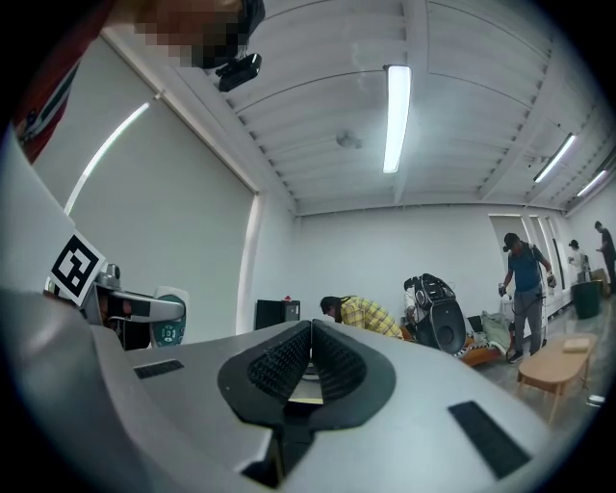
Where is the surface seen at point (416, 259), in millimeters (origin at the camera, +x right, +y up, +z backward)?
(1847, -198, -2227)

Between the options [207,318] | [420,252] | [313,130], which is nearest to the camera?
[207,318]

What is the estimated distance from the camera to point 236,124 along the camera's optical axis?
1.325 metres

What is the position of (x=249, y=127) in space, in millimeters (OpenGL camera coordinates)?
(-780, 1543, -1469)

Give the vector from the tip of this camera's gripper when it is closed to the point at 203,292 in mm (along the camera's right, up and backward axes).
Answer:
(-1077, -393, -1140)

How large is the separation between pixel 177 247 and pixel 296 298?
2.114m

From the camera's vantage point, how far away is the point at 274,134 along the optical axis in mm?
1588

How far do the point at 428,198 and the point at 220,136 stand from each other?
3495mm

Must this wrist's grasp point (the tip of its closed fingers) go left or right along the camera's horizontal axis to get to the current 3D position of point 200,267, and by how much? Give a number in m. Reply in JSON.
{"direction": "left", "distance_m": 1.098}

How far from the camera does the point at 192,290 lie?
3.743ft

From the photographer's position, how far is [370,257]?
2.502 metres

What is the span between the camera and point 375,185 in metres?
2.394

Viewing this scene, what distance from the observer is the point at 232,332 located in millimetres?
1511

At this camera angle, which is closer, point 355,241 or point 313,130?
point 313,130

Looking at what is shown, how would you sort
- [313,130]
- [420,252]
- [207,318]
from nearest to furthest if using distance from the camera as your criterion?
[207,318]
[313,130]
[420,252]

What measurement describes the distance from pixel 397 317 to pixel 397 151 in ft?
7.728

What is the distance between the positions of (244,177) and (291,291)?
2121 mm

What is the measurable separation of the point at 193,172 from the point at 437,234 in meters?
3.749

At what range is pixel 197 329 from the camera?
110.3cm

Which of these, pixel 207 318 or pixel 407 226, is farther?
pixel 407 226

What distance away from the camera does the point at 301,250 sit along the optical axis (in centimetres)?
294.3

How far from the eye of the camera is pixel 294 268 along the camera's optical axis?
2.880 m

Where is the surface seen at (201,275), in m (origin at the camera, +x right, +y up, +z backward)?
(-1.097, -0.279, -1.253)

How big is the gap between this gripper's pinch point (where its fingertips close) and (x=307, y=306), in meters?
2.663

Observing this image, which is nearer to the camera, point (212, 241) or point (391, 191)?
point (212, 241)

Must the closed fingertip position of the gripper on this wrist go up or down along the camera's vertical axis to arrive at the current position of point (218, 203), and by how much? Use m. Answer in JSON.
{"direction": "up", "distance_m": 0.569}

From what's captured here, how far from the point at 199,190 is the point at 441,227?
3.773 meters
